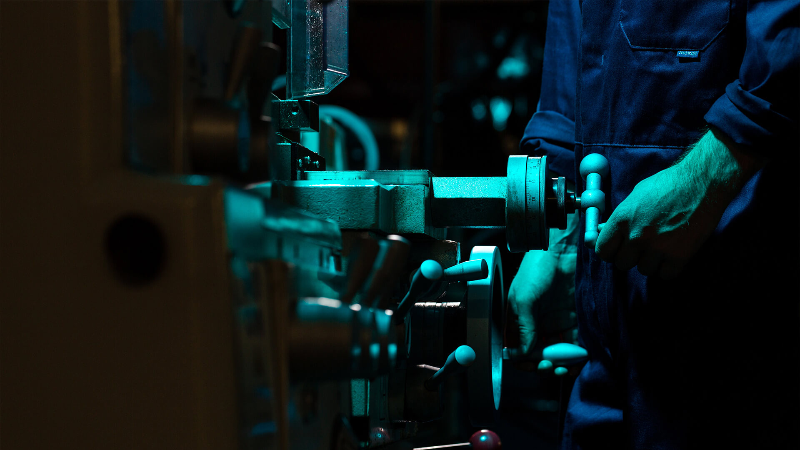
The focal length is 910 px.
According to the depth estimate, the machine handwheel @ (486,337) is 850 millimetres from the camera.
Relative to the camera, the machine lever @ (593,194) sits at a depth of 964 millimetres.
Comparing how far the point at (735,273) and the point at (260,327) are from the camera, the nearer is the point at (260,327).
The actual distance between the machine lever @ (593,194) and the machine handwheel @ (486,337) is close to 217 millimetres.
